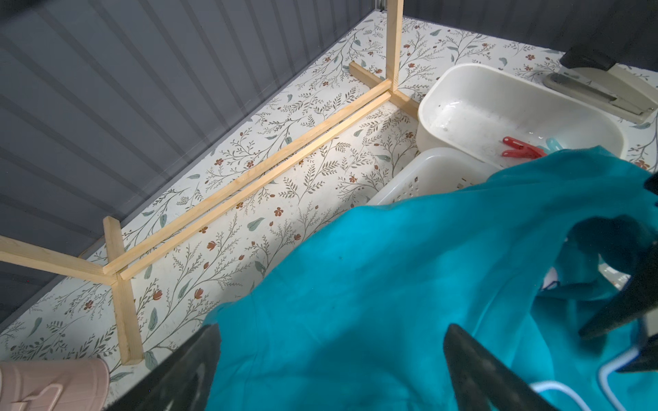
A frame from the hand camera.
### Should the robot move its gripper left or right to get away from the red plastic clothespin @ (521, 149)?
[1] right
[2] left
2

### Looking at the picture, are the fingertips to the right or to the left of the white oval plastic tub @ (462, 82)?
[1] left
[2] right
1

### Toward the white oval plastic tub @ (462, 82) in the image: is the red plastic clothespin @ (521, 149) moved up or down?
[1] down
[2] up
2

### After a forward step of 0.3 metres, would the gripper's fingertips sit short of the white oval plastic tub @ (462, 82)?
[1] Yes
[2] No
1

